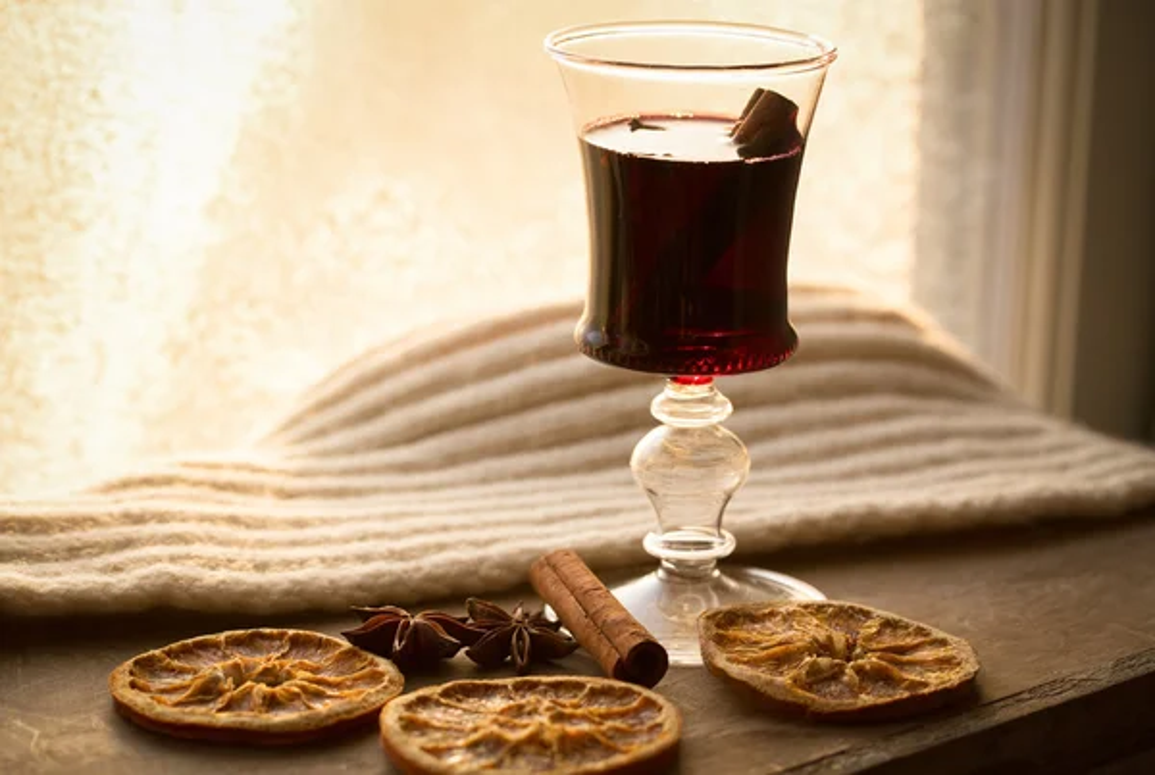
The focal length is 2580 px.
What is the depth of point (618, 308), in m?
0.614
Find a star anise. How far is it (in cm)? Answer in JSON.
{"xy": [410, 635], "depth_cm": 60.9}
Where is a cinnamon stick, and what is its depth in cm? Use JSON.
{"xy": [599, 620], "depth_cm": 61.1}
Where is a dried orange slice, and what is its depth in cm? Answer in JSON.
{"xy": [255, 687], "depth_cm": 57.8}
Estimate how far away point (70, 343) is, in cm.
76.2
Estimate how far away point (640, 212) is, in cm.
60.2
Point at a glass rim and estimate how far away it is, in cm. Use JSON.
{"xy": [730, 29], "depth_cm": 63.9}
